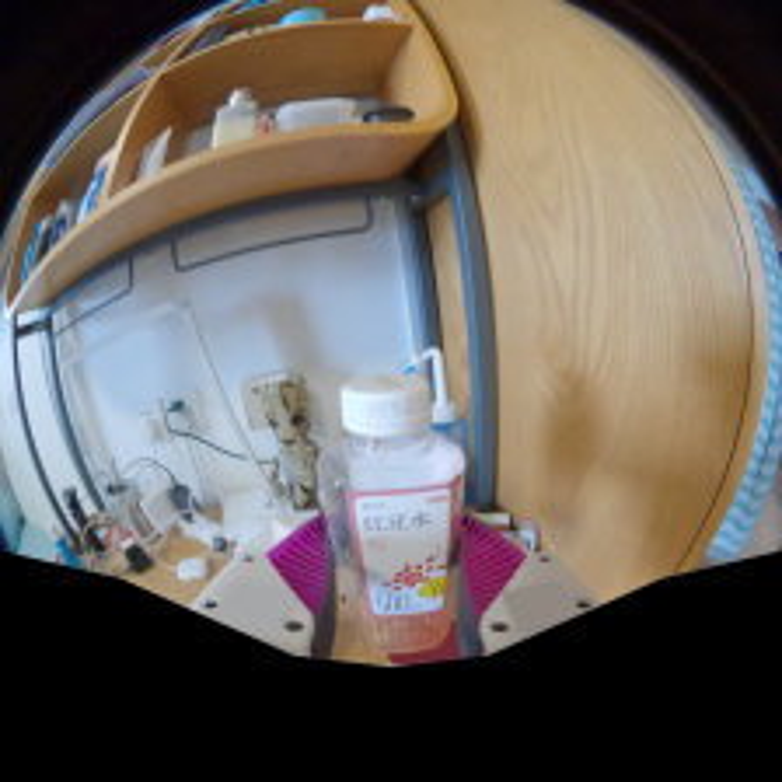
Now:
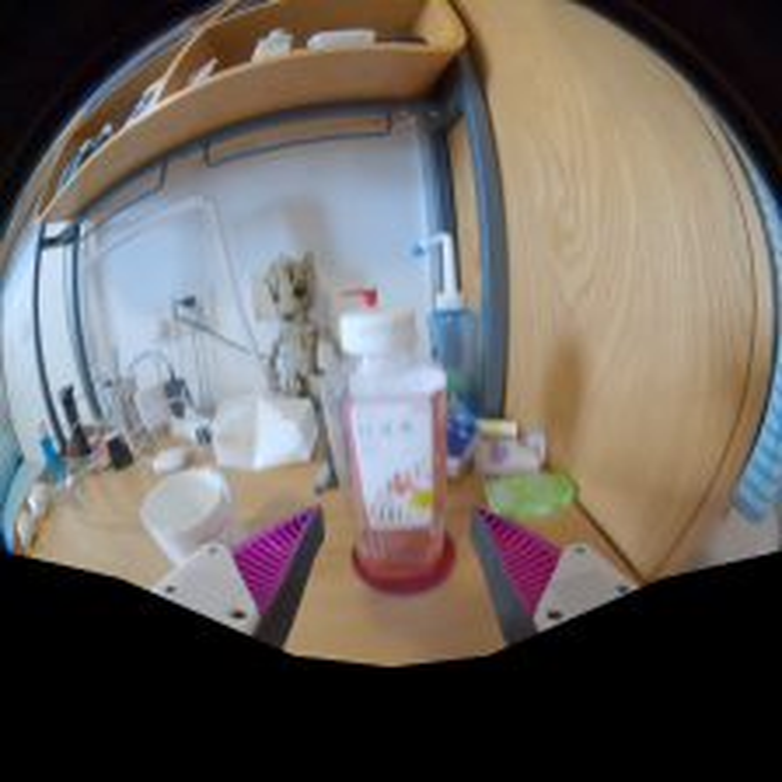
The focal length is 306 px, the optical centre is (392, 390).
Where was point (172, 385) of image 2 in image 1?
[177, 492]
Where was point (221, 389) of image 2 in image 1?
[223, 488]
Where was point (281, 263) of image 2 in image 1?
[274, 392]
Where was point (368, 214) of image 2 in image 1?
[349, 310]
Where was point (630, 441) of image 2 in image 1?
[605, 547]
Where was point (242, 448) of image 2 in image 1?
hidden
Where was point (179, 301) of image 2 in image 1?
[169, 409]
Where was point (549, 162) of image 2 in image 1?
[546, 285]
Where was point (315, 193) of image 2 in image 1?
[294, 290]
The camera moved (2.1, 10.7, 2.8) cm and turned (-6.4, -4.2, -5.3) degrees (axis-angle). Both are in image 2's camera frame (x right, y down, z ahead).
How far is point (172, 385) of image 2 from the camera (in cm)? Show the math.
Same point in image 1: (177, 492)
Lens distortion: too large to triangulate
Estimated depth ≈ 42.5 cm
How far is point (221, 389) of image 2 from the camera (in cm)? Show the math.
Same point in image 1: (223, 488)
Lens distortion: too large to triangulate
Estimated depth ≈ 53.3 cm
